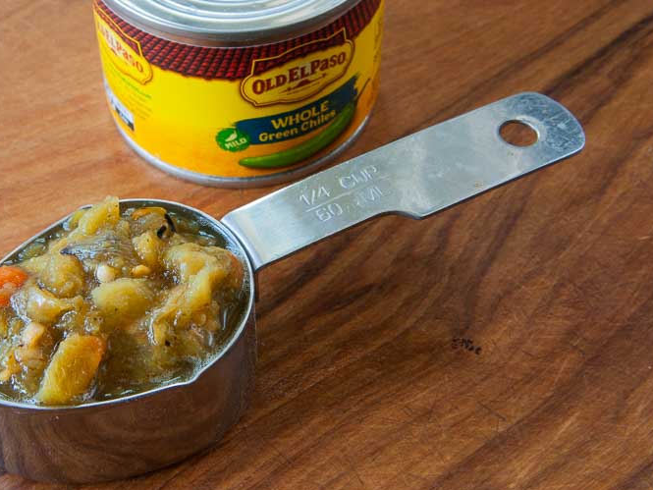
**Question:** At what distance from the camera does the measuring cup handle at pixel x=407, y=177 appear? Tell me briefly.
**Answer:** About 33.3 centimetres.

**Question:** How far from the old el paso can at pixel x=239, y=5 is the metal measuring cup at pixel x=257, y=244? Tell me briefly.
**Answer:** ~5.2 centimetres

**Question:** How far into the scene is the chopped green chile at pixel x=106, y=307, counting from the camera? Tell me briefly.
**Answer:** 30.7 centimetres from the camera.

**Question:** depth of the old el paso can at pixel x=239, y=5
Answer in a sentence.
**Answer:** That's 33.8 centimetres.

**Question:** Please determine how far apart the yellow can label at pixel x=242, y=91 and the surface at x=550, y=272 are. Tell me briefly.
**Answer:** 7.8 centimetres

